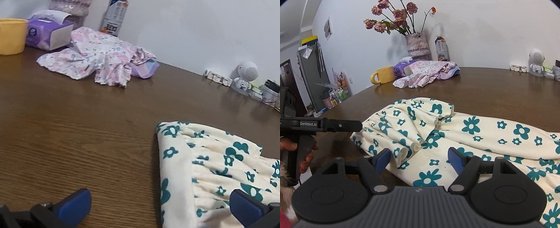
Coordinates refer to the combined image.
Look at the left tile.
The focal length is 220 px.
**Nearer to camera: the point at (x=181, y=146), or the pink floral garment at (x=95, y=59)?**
Closer: the point at (x=181, y=146)

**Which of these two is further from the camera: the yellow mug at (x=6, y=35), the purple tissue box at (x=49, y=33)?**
the purple tissue box

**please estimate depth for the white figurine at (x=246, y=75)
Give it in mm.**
Estimated at 743 mm.

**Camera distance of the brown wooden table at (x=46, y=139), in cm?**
Approximately 20.7 cm.

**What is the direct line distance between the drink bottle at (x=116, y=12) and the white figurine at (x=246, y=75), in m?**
Looks like 0.522 m.

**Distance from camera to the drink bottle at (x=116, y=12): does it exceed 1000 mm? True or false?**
False.

